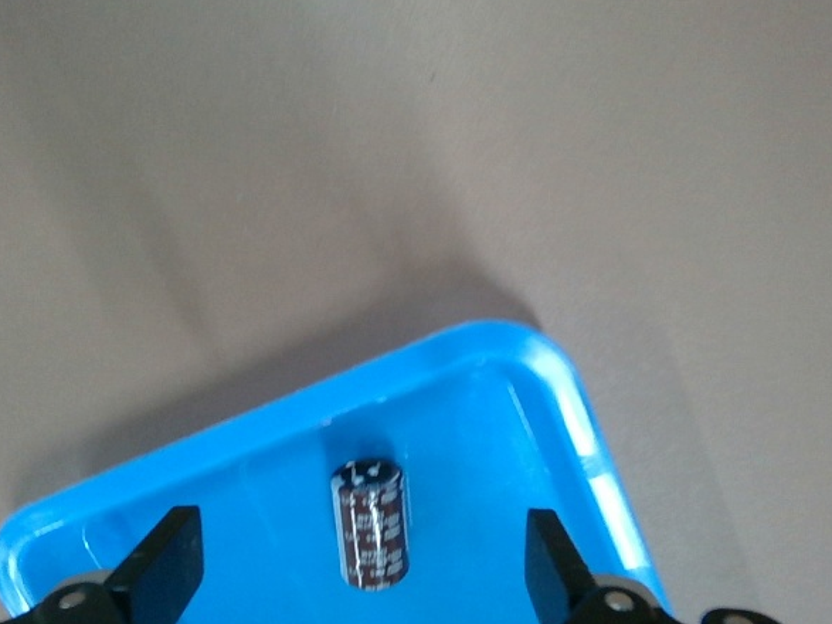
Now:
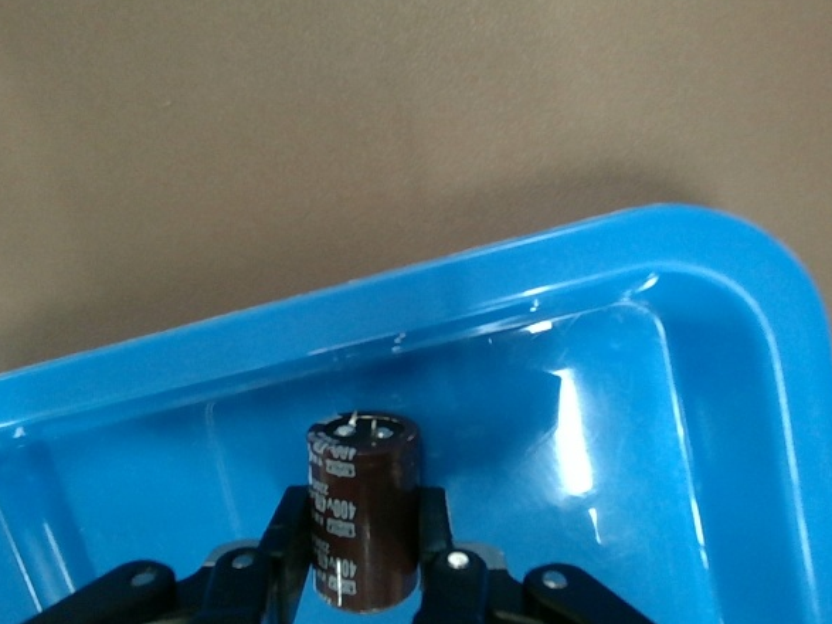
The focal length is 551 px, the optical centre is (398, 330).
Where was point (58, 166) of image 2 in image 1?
[102, 328]
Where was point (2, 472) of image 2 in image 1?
[93, 536]
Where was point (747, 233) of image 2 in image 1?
[531, 333]
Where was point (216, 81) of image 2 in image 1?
[198, 261]
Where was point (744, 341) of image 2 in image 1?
[549, 391]
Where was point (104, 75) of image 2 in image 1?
[123, 267]
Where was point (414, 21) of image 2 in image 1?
[321, 208]
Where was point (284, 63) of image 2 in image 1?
[241, 244]
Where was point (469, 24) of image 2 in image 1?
[357, 206]
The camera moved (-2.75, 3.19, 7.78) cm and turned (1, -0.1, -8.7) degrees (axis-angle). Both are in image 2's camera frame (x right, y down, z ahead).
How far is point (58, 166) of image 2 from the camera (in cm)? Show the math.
Match in image 1: (102, 328)
Lens distortion: small
Corrected for the turn = (102, 328) rotated by (-1, 0.1, 8.7) degrees = (106, 293)
Shift in y = 293 - 166 = 127 px
Pixels from centre = 293 - 330 = -37 px
Depth = (focal length · move down - pixels from centre · move ahead) / shift = (551 · 3.19 - (-37) · 7.78) / 127 = (1757.69 - (-287.86)) / 127 = 2045.55 / 127 = 16.1 cm
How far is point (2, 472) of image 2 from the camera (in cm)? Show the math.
Match in image 1: (93, 536)
Lens distortion: small
Corrected for the turn = (93, 536) rotated by (-1, 0.1, 8.7) degrees = (64, 498)
Shift in x = 64 - 2 = 62 px
Pixels from centre = 64 - 398 = -334 px
Depth = (focal length · move right - pixels from centre · move ahead) / shift = (551 · (-2.75) - (-334) · 7.78) / 62 = (-1515.25 - (-2598.52)) / 62 = 1083.27 / 62 = 17.5 cm
